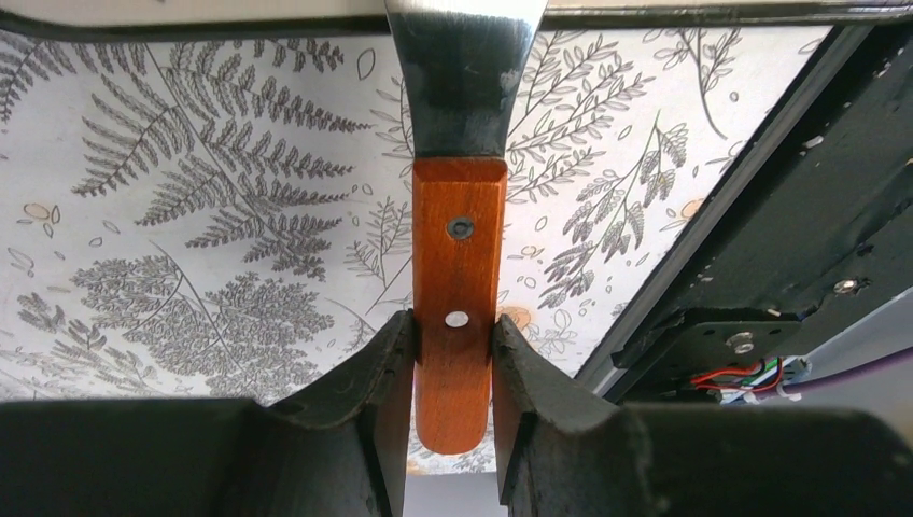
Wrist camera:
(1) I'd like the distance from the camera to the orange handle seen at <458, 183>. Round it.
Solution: about 11 cm
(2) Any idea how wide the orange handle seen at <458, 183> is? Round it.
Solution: about 2 cm
